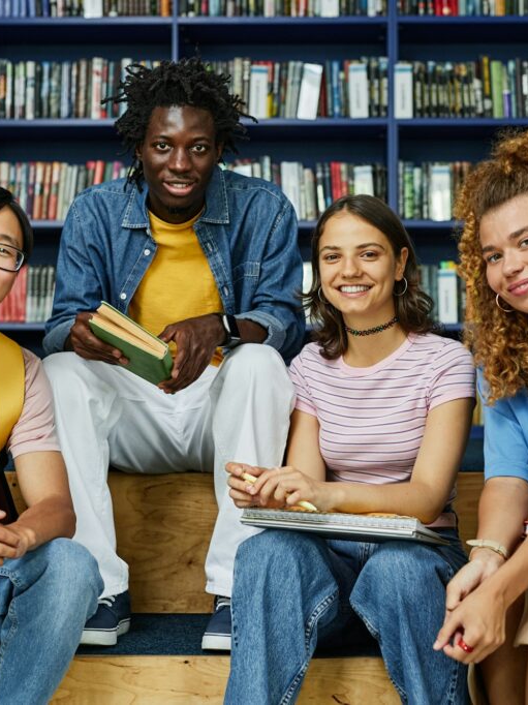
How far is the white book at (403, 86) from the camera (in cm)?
386.5
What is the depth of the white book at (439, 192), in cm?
390.0
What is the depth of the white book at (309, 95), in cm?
389.3
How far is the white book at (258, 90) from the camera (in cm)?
388.9
